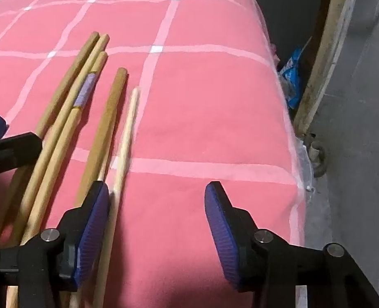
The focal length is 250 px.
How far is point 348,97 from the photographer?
2.527 ft

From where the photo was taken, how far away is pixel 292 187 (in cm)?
13.2

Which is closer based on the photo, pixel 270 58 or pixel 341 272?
pixel 341 272

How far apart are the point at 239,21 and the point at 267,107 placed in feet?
0.371

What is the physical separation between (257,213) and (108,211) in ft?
0.243

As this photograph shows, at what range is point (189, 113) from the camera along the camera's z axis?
157mm

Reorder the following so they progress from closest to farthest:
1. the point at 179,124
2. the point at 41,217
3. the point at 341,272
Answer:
the point at 341,272 < the point at 41,217 < the point at 179,124

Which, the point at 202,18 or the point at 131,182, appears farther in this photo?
the point at 202,18

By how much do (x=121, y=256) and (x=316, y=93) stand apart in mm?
949

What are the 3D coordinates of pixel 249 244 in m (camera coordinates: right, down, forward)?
(0.021, 0.031, 0.081)

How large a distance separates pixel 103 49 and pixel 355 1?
2.482 feet

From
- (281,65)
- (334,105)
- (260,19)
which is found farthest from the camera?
(281,65)

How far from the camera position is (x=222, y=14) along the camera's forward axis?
224mm

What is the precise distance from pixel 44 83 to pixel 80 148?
0.083m

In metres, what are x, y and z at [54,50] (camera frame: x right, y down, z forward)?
(-0.129, -0.098, 0.203)

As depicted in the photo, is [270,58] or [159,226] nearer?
[159,226]

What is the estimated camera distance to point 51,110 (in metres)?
0.153

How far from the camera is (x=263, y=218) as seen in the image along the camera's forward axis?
12.1cm

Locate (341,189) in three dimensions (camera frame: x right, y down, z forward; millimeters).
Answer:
(562, 145, 808)

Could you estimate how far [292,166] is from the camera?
0.465 ft

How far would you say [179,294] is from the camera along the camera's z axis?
10.0 cm

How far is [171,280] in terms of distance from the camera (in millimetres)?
104

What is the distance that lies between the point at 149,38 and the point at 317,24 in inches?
32.23
